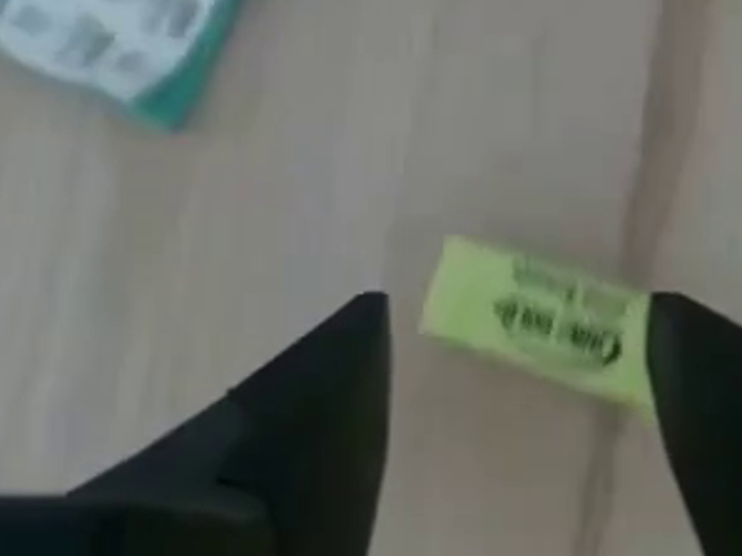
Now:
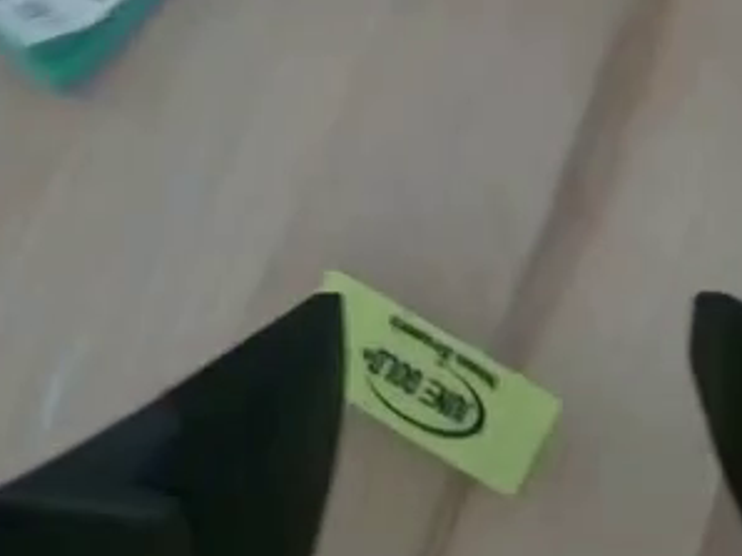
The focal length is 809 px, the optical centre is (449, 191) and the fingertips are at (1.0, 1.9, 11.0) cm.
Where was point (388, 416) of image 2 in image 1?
[530, 362]
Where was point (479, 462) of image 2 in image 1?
[624, 389]
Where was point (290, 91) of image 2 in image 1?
[370, 77]
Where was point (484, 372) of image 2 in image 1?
[611, 300]
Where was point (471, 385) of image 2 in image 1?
[601, 315]
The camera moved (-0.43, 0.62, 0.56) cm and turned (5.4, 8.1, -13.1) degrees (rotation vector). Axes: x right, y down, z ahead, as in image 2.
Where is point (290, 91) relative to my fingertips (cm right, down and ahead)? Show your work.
Match in image 1: (370, 77)
Lens distortion: small
Corrected for the turn = (370, 77) rotated by (-5.4, -8.1, 13.1) degrees = (274, 124)
Disparity in y = 124 - 91 = 33 px
Pixels from centre = 124 - 191 = -67 px
Depth = (focal length * move down - pixels from centre * move ahead) / disparity = (809 * 0.62 - (-67) * 0.56) / 33 = (501.58 - (-37.52)) / 33 = 539.1 / 33 = 16.3 cm
Right of the camera = (x - centre x) * depth / focal length = (290 - 449) * 16.3 / 809 = -3.2 cm
Down from the camera = (y - centre y) * depth / focal length = (91 - 191) * 16.3 / 809 = -2.0 cm
Offset = (right, down, depth) - fingertips = (-3.2, -2.0, 16.3) - (1.0, 1.9, 11.0) = (-4.2, -3.9, 5.3) cm
Is that point where the fingertips would close? no
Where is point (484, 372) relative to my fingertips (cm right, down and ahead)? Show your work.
Match in image 1: (611, 300)
Lens distortion: small
Corrected for the turn = (611, 300) rotated by (-5.4, -8.1, 13.1) degrees = (460, 397)
Disparity in y = 397 - 372 = 25 px
Pixels from centre = 397 - 191 = 206 px
Depth = (focal length * move down - pixels from centre * move ahead) / disparity = (809 * 0.62 - 206 * 0.56) / 25 = (501.58 - 115.36) / 25 = 386.22 / 25 = 15.4 cm
Right of the camera = (x - centre x) * depth / focal length = (484 - 449) * 15.4 / 809 = 0.7 cm
Down from the camera = (y - centre y) * depth / focal length = (372 - 191) * 15.4 / 809 = 3.4 cm
Offset = (right, down, depth) - fingertips = (0.7, 3.4, 15.4) - (1.0, 1.9, 11.0) = (-0.3, 1.5, 4.4) cm
Is that point where the fingertips would close? no
